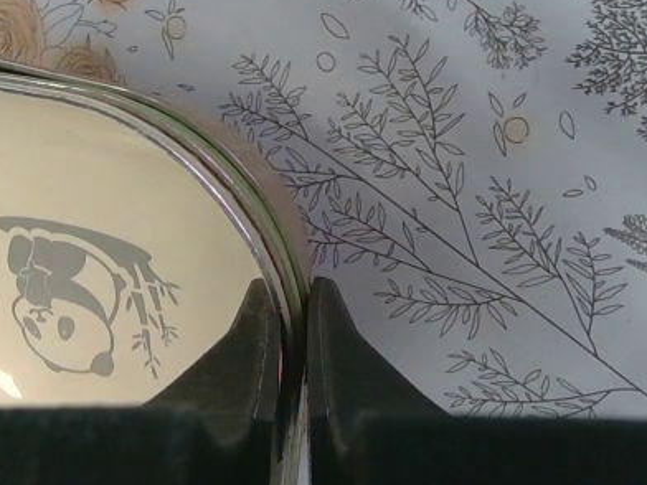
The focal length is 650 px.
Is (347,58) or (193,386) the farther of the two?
(347,58)

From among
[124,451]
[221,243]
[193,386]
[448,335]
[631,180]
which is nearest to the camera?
[124,451]

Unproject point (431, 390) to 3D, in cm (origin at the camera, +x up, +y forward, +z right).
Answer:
(-4.8, 21.4, 3.5)

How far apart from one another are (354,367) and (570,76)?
0.425 ft

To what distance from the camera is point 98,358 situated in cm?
18.5

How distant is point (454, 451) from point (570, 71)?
173 mm

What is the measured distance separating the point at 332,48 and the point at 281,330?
0.118 metres

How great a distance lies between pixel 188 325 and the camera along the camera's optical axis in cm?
17.0

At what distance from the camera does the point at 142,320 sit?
175 mm

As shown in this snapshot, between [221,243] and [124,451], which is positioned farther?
[221,243]

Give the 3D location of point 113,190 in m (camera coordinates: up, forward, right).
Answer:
(0.013, 0.160, -0.053)

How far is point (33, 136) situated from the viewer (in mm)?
159

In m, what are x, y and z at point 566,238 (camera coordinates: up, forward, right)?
(0.001, 0.192, 0.071)

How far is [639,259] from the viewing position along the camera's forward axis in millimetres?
188

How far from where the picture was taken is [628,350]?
0.193m

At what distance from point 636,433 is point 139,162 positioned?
13.6 cm

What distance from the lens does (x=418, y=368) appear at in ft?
0.701

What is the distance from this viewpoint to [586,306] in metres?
0.194

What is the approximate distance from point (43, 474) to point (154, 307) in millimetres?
143

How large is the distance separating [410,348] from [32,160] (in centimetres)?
12.7

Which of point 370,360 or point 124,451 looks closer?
point 124,451

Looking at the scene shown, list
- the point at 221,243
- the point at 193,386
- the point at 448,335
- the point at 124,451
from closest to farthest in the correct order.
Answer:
the point at 124,451 < the point at 193,386 < the point at 221,243 < the point at 448,335

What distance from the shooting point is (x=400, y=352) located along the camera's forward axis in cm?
21.4
